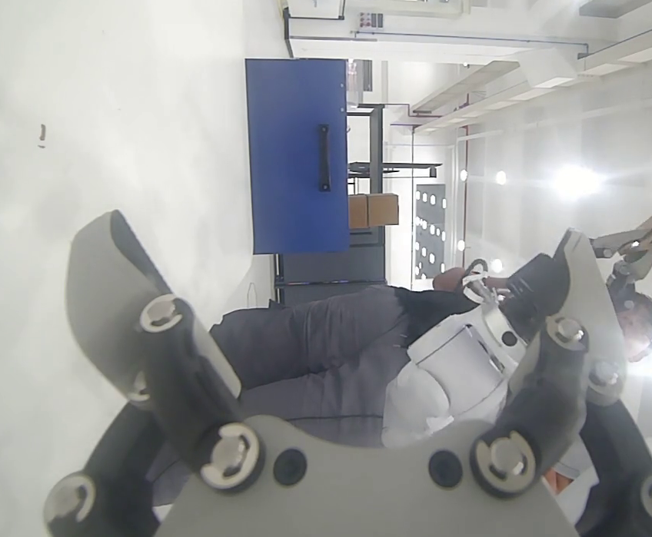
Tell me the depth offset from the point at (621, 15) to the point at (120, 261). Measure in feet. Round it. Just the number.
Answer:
-13
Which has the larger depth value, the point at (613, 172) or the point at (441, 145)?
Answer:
point at (441, 145)
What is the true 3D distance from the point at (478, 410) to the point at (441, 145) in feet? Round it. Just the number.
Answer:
26
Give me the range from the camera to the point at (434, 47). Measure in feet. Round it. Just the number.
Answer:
17
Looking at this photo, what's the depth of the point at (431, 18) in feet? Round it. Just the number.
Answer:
17
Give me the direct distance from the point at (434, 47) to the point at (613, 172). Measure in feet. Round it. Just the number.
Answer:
11
